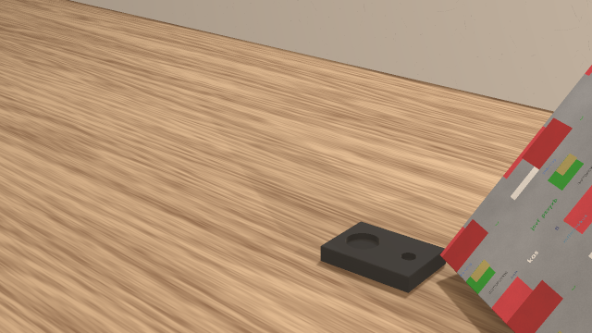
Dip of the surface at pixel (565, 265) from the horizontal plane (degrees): 51 degrees
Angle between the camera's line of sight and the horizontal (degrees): 22 degrees
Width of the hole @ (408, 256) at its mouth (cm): 1.2 cm
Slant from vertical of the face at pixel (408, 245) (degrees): 90 degrees
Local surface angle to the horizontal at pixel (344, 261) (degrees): 90 degrees
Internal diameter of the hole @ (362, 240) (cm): 2.7 cm
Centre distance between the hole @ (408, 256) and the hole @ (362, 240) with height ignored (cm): 4.1 cm
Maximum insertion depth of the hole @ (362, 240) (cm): 0.5 cm
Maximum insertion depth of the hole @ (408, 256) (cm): 0.5 cm
